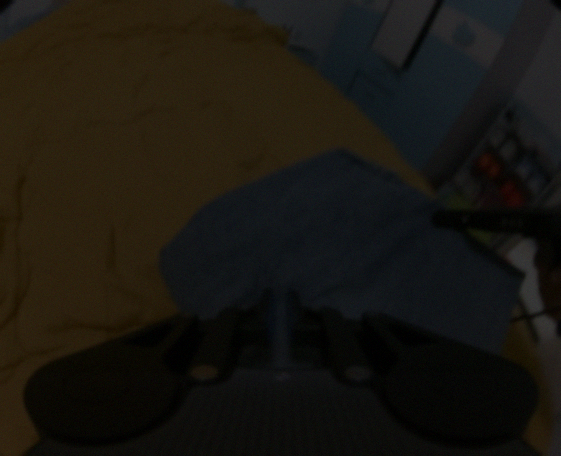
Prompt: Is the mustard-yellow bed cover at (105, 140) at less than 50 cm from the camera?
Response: Yes

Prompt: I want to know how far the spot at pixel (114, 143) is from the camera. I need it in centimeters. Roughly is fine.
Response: 28 cm

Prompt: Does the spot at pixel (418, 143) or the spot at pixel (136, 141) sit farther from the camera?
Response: The spot at pixel (418, 143)

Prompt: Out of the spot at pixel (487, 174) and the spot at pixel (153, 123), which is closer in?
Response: The spot at pixel (153, 123)

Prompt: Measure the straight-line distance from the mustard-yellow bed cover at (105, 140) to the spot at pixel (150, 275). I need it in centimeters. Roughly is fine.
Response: 23 cm

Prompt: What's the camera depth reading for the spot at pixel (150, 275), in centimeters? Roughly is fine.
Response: 19 cm

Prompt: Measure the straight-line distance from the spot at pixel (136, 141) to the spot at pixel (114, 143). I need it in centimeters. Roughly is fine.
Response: 3 cm

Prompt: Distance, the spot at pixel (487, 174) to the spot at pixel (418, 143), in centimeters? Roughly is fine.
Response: 44 cm

